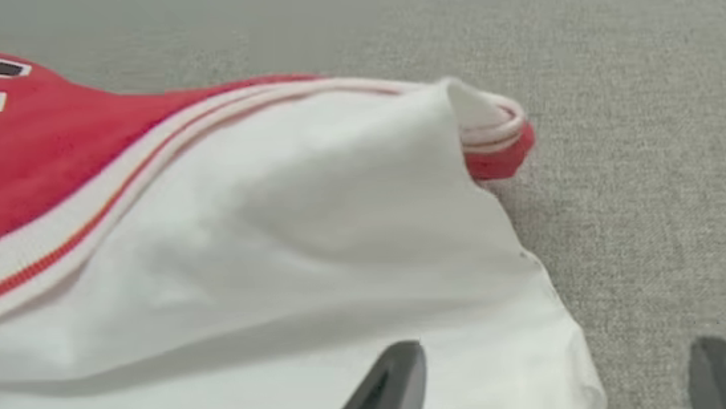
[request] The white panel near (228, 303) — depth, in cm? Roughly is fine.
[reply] 13 centimetres.
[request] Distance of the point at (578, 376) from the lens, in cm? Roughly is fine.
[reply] 11 centimetres.
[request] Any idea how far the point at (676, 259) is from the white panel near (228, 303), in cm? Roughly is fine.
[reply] 9 centimetres.
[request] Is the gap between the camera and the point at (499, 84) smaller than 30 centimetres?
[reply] Yes.
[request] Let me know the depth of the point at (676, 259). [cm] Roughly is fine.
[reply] 14 centimetres.
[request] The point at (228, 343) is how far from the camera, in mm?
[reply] 138 millimetres.
